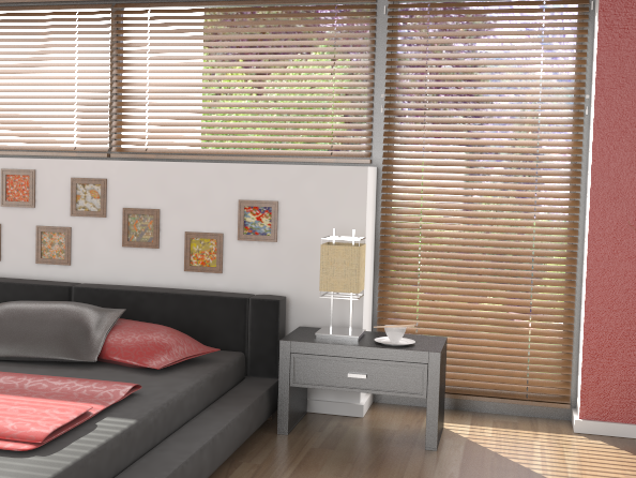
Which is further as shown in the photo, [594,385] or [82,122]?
[82,122]

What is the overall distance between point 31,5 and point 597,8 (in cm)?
297

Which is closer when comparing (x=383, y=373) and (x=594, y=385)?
(x=383, y=373)

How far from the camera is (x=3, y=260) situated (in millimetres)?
4950

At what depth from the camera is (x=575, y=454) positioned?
415 centimetres

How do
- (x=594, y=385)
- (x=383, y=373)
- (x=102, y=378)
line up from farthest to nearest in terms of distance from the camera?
(x=594, y=385) → (x=383, y=373) → (x=102, y=378)

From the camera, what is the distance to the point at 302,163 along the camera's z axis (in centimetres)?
491

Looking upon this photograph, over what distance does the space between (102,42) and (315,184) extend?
1519 mm

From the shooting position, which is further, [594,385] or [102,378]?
[594,385]

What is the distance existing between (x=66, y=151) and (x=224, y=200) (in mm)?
1086

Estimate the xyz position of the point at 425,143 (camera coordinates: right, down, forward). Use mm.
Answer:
(527, -473, 4736)

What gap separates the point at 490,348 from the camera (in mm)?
4759

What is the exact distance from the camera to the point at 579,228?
466 cm

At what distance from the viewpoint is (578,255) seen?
4669 mm

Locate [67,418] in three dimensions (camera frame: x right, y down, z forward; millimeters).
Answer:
(-808, 581, 3026)

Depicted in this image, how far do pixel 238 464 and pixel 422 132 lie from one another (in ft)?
6.29

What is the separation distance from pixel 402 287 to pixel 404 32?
1.27m

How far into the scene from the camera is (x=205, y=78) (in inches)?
195

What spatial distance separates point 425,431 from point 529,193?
1245 millimetres

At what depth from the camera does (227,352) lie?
4.47 meters

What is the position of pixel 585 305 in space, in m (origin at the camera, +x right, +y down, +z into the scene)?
(1.22, 0.31, 4.48)

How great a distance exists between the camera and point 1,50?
519 cm

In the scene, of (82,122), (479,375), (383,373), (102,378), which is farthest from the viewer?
(82,122)
